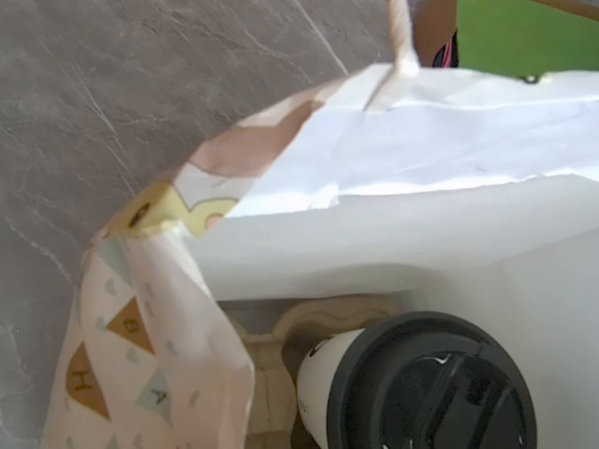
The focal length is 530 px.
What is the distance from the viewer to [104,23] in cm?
37.5

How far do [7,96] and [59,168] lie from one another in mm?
60

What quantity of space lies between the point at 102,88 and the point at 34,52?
53 millimetres

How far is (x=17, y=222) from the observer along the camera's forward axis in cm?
31.1

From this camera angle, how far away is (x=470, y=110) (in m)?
0.110

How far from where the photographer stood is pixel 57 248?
31.7 cm

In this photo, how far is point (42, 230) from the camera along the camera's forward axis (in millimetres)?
316

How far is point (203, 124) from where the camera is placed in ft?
1.256

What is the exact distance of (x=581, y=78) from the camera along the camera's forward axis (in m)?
0.116

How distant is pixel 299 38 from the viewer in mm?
442

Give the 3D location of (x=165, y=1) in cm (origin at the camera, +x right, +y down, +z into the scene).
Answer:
(-10.8, -16.6, 40.1)

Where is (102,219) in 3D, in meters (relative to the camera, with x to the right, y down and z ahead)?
(-0.132, -0.003, 0.332)

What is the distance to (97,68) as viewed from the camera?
36.2cm

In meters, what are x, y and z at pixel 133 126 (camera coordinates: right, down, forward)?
(-0.120, -0.066, 0.360)
